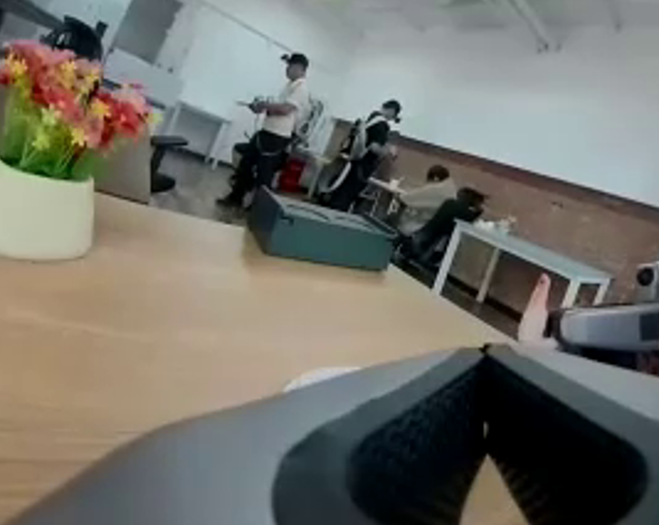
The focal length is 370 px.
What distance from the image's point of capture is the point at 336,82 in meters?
5.864

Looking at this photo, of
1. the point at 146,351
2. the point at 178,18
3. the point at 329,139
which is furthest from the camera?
the point at 329,139

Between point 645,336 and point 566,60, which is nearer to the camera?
point 645,336

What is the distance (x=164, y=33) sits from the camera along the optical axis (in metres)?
5.039

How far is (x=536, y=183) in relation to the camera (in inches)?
120.81

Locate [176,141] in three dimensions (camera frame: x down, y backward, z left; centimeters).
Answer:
(-54.3, -182.6, 76.7)

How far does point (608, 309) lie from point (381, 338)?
0.990 ft

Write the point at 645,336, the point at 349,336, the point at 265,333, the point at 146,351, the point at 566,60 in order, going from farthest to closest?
1. the point at 566,60
2. the point at 349,336
3. the point at 265,333
4. the point at 146,351
5. the point at 645,336

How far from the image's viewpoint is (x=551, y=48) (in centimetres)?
283.3

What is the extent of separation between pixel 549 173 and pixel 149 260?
335.2 cm

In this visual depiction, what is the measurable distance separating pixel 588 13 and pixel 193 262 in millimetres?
3862

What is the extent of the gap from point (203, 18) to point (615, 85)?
5.481m

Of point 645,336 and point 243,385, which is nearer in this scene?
point 645,336

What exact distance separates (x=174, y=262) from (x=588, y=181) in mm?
3215

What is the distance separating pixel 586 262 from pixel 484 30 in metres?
2.999

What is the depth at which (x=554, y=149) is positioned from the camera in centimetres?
286.0

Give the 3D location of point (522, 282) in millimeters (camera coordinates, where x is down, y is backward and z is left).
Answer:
(257, -3233, -1753)

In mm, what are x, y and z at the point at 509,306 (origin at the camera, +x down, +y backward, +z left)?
(492, -3337, -1657)

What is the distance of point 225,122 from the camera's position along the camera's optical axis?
536.6cm

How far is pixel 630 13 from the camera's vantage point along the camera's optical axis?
2009mm

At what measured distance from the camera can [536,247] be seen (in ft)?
9.097

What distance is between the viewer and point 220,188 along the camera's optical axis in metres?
4.467
